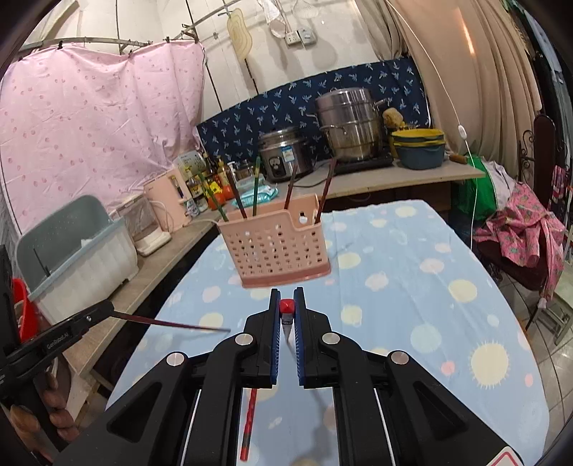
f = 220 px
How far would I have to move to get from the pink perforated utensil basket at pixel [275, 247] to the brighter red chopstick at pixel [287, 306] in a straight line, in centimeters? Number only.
29.4

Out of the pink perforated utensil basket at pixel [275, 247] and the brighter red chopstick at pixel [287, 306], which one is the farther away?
pink perforated utensil basket

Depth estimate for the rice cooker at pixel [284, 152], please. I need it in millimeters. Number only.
1013

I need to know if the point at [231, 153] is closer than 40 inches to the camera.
nope

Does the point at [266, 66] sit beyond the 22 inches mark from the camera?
yep

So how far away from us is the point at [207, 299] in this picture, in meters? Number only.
0.449

